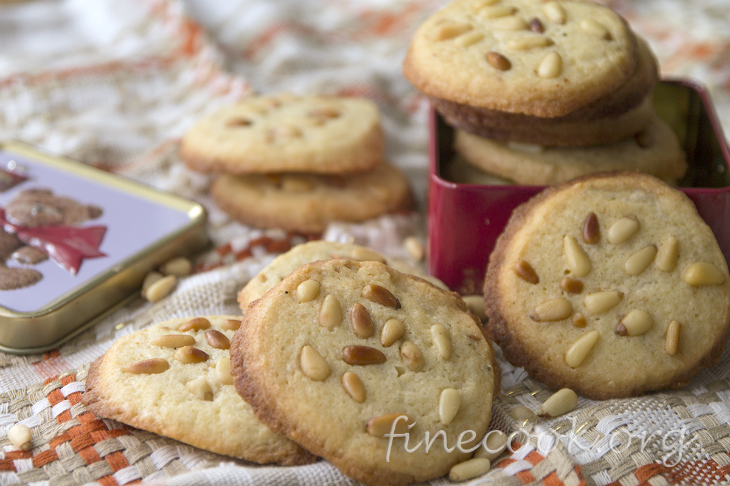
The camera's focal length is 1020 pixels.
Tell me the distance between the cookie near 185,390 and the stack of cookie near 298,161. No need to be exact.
The Euclidean distance from the cookie near 185,390 to the stack of cookie near 298,161 measures 121 mm.
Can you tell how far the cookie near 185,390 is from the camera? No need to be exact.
The cookie near 185,390 lies at roughly 279 mm from the camera.
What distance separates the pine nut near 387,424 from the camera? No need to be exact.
Along the camera's viewing axis, the pine nut near 387,424 is 263 mm out.
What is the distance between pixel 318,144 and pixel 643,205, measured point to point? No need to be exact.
Measured in 3D, the distance from pixel 318,144 to pixel 643,205 is 130 mm.
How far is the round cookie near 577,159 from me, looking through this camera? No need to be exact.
Along the camera's viewing axis, the round cookie near 577,159 is 330 mm out.
